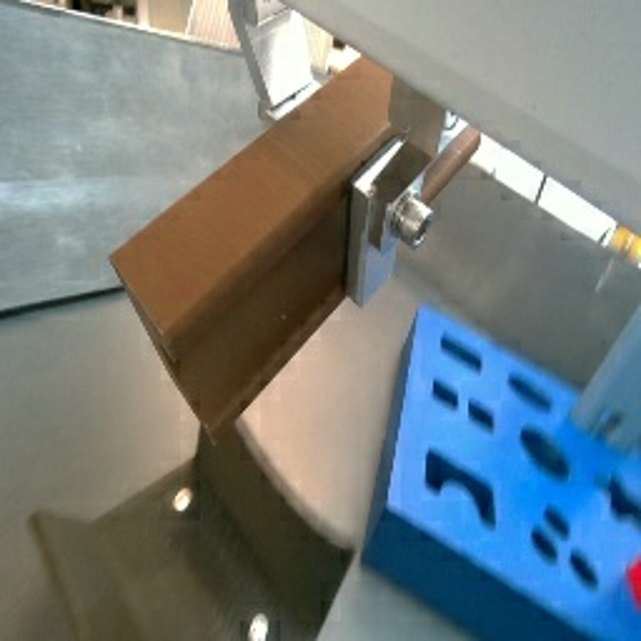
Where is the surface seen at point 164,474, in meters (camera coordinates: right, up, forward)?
(-0.102, -0.079, 0.266)

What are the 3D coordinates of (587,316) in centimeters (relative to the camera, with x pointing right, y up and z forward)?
(33.8, 0.3, 47.8)

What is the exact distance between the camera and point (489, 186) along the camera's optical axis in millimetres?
537

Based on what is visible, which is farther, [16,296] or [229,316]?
[16,296]

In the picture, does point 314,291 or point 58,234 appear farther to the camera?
point 58,234

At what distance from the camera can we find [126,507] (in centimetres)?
23.7

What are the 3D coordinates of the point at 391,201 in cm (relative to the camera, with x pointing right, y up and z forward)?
(2.3, 2.6, 11.5)

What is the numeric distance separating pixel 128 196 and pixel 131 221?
0.064ft

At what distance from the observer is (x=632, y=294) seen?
450 millimetres

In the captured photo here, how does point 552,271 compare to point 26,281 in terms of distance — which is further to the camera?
point 552,271

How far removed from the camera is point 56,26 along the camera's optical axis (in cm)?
36.3

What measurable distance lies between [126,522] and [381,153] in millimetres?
215

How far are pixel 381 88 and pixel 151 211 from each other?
0.329 m

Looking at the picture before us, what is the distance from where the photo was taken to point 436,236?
0.581m

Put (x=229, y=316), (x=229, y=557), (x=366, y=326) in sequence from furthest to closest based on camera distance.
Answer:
(x=366, y=326)
(x=229, y=557)
(x=229, y=316)

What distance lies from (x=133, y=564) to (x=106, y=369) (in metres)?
0.133

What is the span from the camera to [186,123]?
0.445 metres

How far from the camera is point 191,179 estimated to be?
44.0 centimetres

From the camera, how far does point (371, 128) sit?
0.125 metres

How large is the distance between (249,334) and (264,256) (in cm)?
2.0

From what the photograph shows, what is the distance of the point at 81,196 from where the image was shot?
356mm

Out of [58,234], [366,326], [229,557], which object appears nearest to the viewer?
[229,557]

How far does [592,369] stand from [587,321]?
0.145ft
